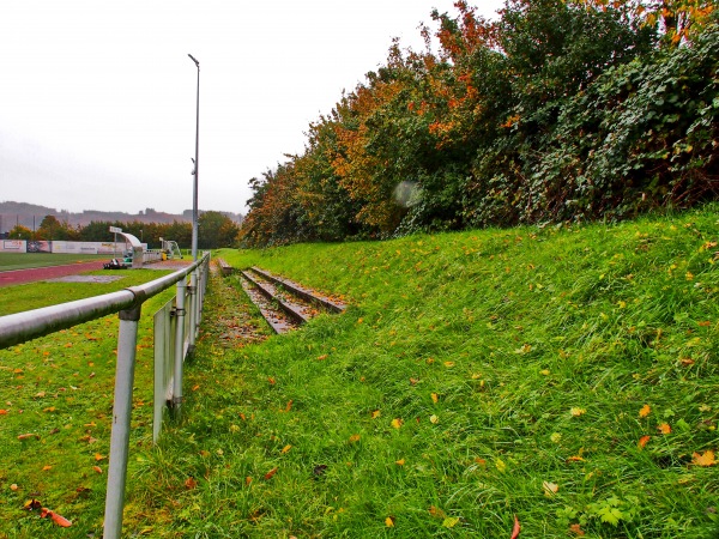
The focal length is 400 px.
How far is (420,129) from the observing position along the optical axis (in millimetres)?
8758

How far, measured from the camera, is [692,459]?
1.57m

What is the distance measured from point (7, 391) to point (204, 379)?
177 cm

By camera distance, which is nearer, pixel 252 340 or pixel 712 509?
pixel 712 509

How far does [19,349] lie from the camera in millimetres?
5336

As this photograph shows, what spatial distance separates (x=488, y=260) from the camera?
15.4 feet

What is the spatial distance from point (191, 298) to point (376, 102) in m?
10.6

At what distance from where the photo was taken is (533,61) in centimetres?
743

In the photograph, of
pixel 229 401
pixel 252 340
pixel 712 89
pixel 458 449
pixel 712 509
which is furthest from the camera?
pixel 252 340

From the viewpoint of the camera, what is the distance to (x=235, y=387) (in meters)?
3.71

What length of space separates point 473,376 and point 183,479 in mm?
1854

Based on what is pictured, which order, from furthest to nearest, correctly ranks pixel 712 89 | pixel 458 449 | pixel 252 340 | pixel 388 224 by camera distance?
pixel 388 224
pixel 252 340
pixel 712 89
pixel 458 449

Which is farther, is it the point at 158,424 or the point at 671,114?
the point at 671,114

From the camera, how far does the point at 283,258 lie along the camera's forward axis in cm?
1530

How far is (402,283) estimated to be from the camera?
5.49 m

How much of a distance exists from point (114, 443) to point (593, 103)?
671 centimetres

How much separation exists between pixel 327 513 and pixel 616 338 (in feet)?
6.16

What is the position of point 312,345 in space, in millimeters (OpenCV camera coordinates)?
(-530, 852, 4504)

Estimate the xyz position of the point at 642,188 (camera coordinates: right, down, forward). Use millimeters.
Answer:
(3280, -936, 4656)

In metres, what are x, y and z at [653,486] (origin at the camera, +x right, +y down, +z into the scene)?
(1.10, 0.81, 1.50)

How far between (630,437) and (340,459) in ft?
4.87

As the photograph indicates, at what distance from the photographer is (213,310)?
8.54 metres

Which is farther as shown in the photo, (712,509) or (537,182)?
(537,182)
